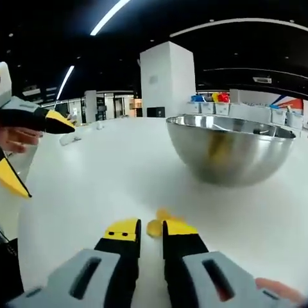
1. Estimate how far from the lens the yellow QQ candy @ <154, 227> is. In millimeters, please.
About 120 mm from the camera.
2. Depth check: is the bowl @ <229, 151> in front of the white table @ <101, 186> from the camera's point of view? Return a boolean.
True
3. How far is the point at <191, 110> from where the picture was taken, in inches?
Maybe 104.5 in.
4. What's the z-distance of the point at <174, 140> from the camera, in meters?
Around 0.161 m.
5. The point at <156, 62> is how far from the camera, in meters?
The camera is 2.747 m from the point at <156, 62>.
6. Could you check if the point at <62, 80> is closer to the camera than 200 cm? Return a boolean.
False
